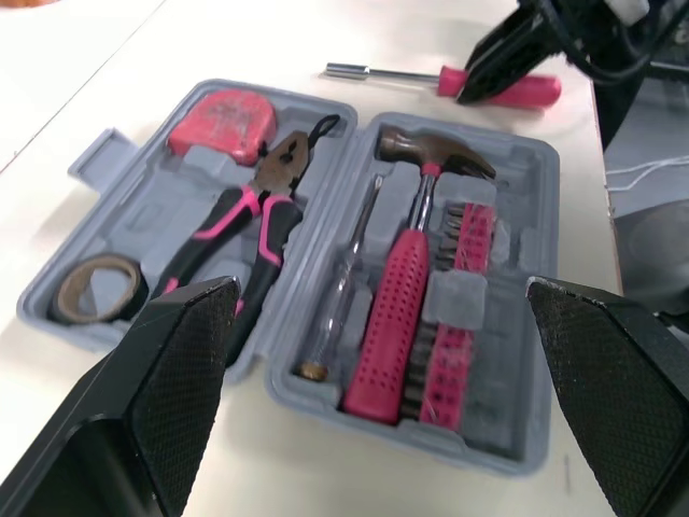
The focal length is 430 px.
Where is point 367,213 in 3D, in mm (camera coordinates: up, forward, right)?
(25, 236, 11)

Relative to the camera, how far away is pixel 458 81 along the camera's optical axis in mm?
311

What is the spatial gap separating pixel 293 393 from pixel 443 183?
147mm

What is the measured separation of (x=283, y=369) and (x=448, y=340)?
75mm

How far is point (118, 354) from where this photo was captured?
0.06 meters

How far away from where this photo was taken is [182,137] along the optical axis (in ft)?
0.86

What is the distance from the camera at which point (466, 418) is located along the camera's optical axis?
0.18 meters

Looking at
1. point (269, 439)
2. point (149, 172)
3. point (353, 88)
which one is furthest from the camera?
point (353, 88)

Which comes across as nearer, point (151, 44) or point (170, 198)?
point (170, 198)

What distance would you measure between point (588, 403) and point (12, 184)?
34.0cm

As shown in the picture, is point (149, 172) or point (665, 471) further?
point (149, 172)

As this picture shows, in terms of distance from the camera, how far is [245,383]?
0.19m

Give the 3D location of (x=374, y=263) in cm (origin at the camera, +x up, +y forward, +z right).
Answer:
(-0.2, 22.4, 1.4)

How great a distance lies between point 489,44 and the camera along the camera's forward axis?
292 mm

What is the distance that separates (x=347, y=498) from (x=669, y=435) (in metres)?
0.14

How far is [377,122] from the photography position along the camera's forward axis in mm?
274

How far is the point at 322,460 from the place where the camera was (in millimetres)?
174

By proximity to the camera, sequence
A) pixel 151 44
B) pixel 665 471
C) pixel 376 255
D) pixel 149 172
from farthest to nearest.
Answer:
pixel 151 44
pixel 149 172
pixel 376 255
pixel 665 471

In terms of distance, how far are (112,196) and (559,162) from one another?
10.44 inches

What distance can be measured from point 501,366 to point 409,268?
62 millimetres

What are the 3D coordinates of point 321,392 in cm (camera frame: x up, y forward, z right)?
(-5.6, 17.6, -1.1)

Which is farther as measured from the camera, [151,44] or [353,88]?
[151,44]

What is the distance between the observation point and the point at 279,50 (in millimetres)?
364
